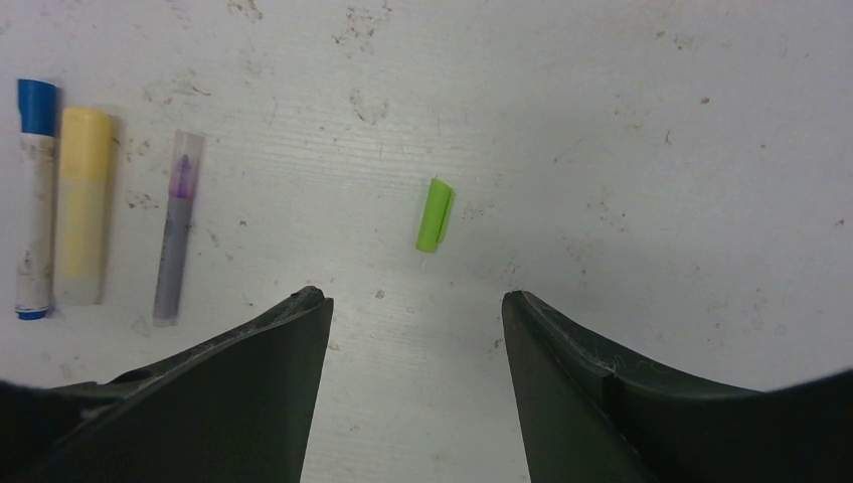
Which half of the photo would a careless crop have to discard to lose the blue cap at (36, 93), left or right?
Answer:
Left
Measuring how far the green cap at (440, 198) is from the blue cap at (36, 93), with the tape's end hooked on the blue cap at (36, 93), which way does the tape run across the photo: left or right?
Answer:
Right
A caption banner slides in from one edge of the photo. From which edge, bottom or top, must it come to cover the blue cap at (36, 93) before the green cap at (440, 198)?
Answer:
Top
